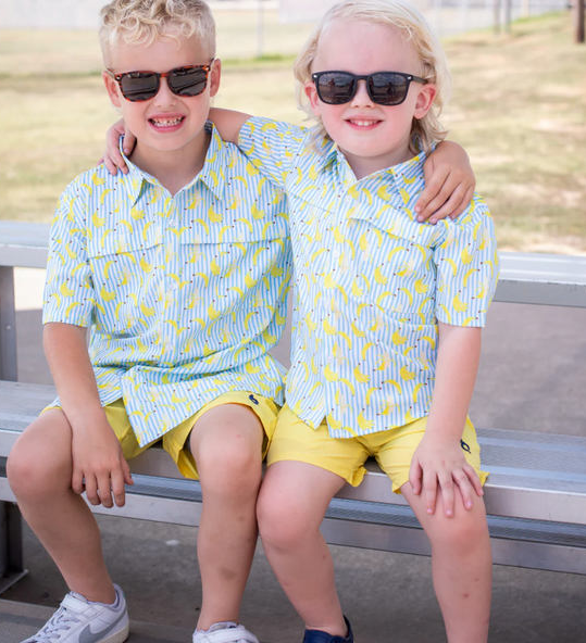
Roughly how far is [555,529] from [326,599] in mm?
534

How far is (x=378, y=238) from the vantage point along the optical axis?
1784mm

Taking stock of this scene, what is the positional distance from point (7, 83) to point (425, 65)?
460 inches

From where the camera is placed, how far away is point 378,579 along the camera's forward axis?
259 cm

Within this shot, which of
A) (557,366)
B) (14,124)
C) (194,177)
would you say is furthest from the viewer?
(14,124)

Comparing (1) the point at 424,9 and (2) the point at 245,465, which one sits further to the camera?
(1) the point at 424,9

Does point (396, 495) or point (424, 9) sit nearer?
point (396, 495)

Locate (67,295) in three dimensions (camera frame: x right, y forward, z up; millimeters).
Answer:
(-465, 1924, 53)

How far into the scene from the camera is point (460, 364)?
67.1 inches

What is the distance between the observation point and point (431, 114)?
188cm

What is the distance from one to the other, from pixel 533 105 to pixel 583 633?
33.3 feet

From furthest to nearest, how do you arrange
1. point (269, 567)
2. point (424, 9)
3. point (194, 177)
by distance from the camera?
point (424, 9) > point (269, 567) > point (194, 177)

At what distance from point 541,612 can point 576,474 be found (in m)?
0.85

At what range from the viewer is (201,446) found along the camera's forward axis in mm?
1708

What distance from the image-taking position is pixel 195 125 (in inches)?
74.5

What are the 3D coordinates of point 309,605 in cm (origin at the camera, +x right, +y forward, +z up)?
(3, 172, -53)

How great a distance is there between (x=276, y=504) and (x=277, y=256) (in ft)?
1.96

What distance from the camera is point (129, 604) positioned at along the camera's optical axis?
2.44 metres

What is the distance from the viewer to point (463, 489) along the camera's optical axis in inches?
63.5

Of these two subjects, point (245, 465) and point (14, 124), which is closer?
point (245, 465)

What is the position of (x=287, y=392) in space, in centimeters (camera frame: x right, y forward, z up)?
(-1, 190, -14)

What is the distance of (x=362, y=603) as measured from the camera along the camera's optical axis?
8.07 feet

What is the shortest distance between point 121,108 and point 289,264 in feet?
1.61
